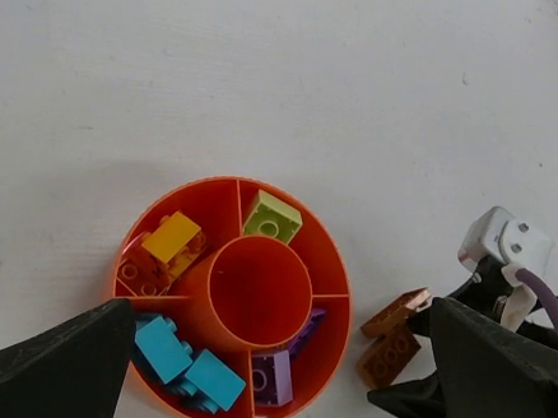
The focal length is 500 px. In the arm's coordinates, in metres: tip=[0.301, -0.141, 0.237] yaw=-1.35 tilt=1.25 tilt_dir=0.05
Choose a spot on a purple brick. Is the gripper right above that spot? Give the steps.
Purple brick: pixel (270, 367)
Where the gripper would land: (166, 357)
Offset right in the image ≈ 0.064 m
Offset up in the image ≈ -0.002 m
Image right, in the arm's axes = (cos(yaw), sin(yaw)) = (cos(-1.35), sin(-1.35)) = (0.219, -0.976)
Image up, in the arm's axes = (-sin(yaw), cos(yaw)) = (0.976, 0.219)
Move = offset right × image right + offset up × image up = 0.064 × (0.219, -0.976) + (-0.002) × (0.976, 0.219) = (0.012, -0.063) m
Goal = tip + move = (0.301, -0.141) + (0.012, -0.063) = (0.313, -0.204) m
Length of the move = √(0.012² + (-0.063)²) = 0.064 m
Lined up (within 0.02 m)? 0.064 ≥ 0.02, so no
